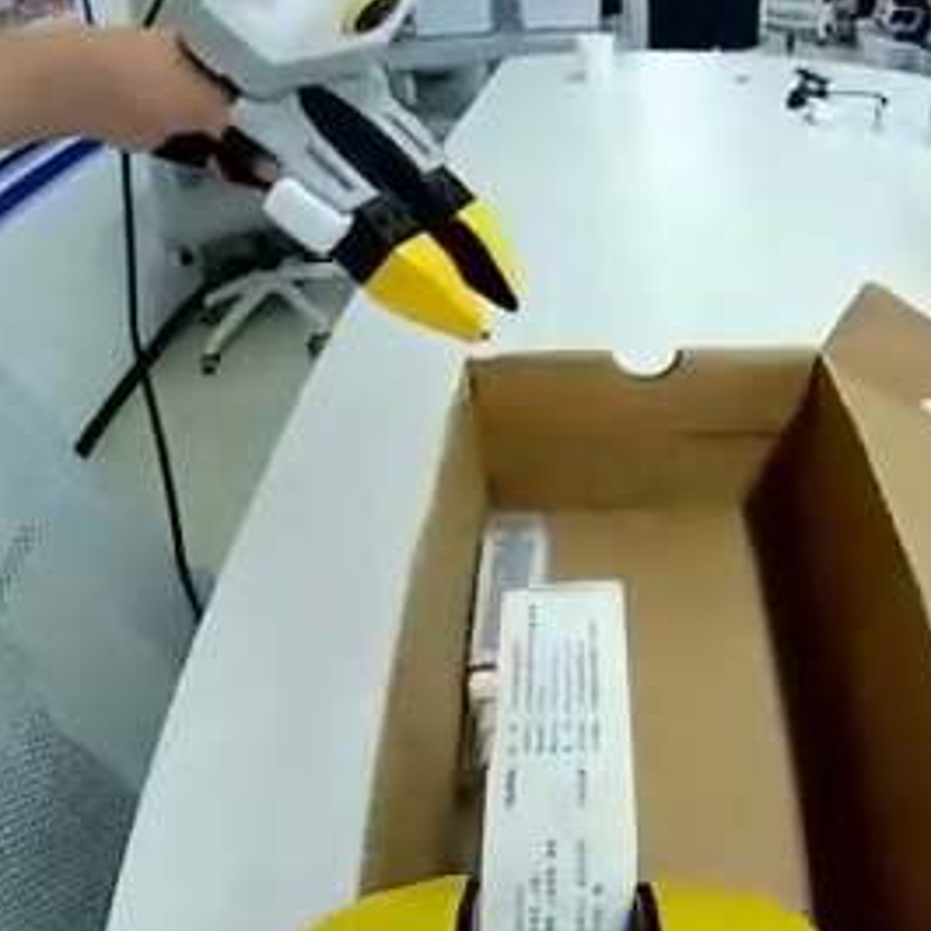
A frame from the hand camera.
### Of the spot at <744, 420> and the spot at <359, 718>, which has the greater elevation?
The spot at <744, 420>.

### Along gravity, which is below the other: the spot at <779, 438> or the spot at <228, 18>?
The spot at <779, 438>.

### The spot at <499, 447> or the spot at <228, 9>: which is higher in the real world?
The spot at <228, 9>.

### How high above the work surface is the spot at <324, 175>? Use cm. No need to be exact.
18 centimetres.

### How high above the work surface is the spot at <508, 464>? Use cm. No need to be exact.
4 centimetres.

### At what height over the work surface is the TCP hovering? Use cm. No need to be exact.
12 centimetres.

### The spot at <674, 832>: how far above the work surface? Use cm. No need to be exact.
0 centimetres.

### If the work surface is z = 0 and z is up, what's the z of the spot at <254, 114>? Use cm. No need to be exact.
21 centimetres.

